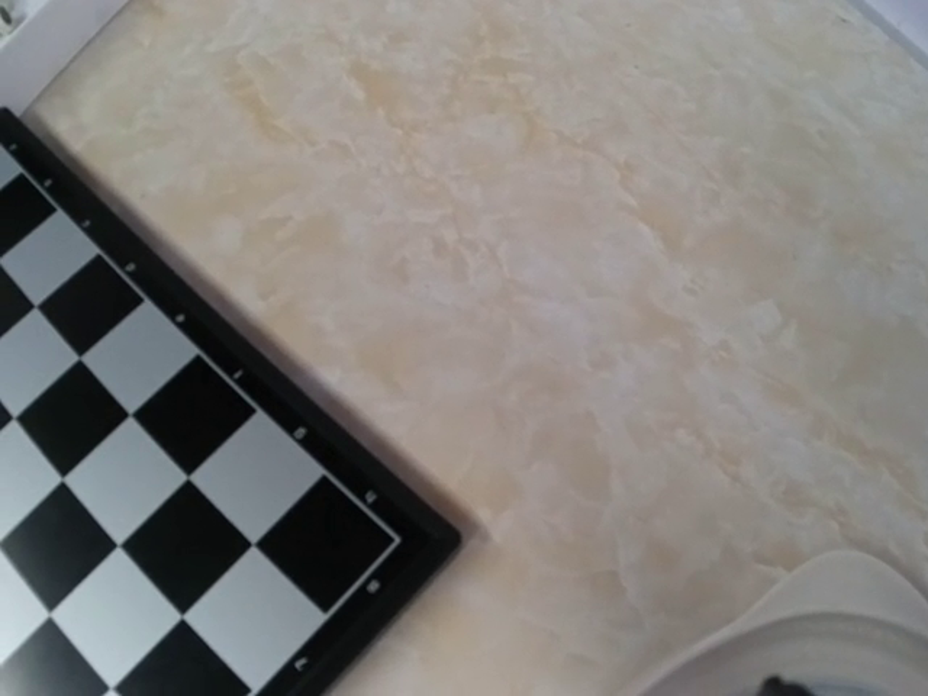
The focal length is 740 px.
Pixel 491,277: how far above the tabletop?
0 inches
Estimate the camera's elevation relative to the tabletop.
10 inches
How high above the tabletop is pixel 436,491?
0 inches
